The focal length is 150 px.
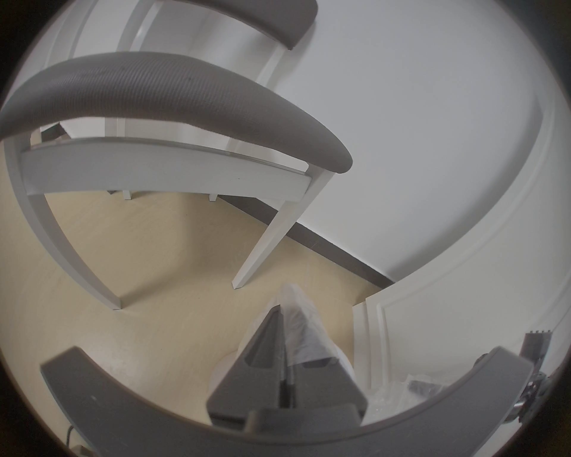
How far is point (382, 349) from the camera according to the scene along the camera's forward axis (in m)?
0.366

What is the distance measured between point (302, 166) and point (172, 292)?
551 millimetres

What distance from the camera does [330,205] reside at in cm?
57.7

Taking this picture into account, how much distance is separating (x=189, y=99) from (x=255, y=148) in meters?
0.486

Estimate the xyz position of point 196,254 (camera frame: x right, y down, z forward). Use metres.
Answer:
(-0.273, 0.080, 0.432)

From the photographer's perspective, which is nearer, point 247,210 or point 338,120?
point 338,120

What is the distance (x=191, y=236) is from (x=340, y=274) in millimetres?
679

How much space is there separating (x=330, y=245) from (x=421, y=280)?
1.327ft

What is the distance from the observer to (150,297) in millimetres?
286

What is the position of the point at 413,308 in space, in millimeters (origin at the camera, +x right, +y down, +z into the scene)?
(404, 250, 357)

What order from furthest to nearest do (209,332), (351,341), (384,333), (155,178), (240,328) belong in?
1. (351,341)
2. (384,333)
3. (240,328)
4. (209,332)
5. (155,178)

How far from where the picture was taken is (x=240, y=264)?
49.5 cm

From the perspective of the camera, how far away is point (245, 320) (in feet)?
1.254

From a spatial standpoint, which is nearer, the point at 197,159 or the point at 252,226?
the point at 197,159

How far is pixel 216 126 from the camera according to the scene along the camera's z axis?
7.7 centimetres

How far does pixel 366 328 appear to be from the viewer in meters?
0.484

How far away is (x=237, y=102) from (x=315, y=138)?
2.80 inches

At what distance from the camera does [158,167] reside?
0.284ft

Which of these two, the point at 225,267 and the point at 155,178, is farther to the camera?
the point at 225,267

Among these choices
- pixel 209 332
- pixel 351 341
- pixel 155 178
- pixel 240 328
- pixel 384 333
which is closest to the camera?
pixel 155 178

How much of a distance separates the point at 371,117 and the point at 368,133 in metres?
0.049

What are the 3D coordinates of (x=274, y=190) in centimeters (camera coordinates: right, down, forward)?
(-1.2, -4.6, 18.0)

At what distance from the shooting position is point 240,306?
0.404 meters
